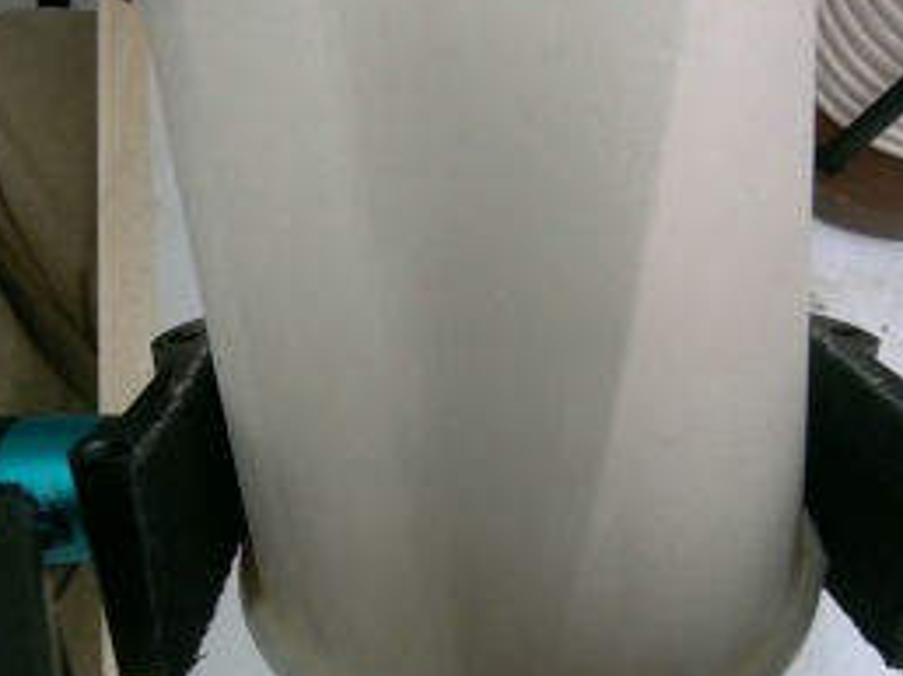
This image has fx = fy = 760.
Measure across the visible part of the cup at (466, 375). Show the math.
True size ≈ 6.2 cm
Edge pixels: (219, 378), (807, 371)
Size in pixels = √((807 − 219)² + (378 − 371)²) = 588 px
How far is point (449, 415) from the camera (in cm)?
6.8
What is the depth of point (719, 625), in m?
0.079
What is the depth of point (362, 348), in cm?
6.8
